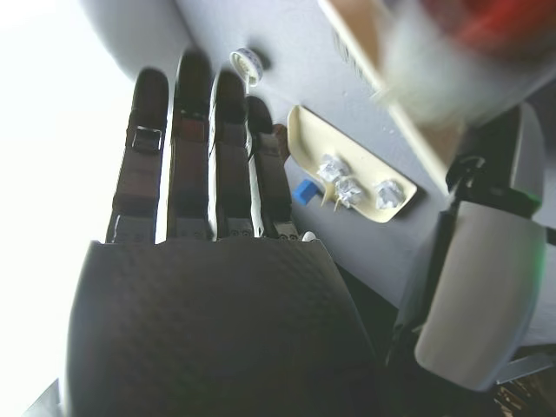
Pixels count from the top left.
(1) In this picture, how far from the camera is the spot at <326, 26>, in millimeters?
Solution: Somewhere near 238 millimeters.
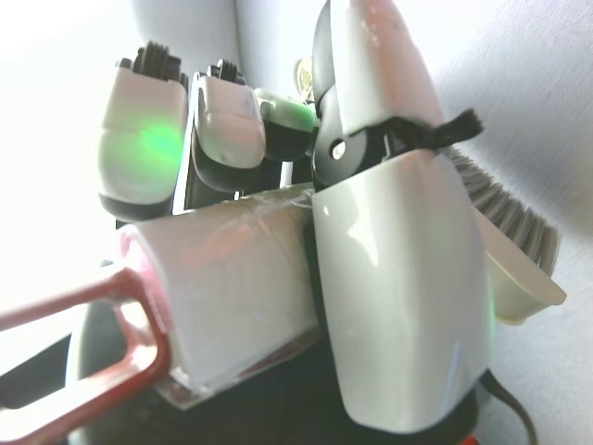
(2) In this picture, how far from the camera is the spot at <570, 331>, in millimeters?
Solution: Somewhere near 214 millimeters.
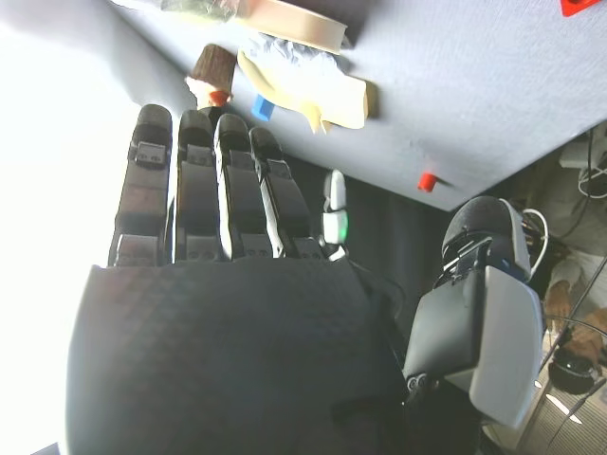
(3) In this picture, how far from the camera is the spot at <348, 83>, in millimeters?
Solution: Somewhere near 374 millimeters.
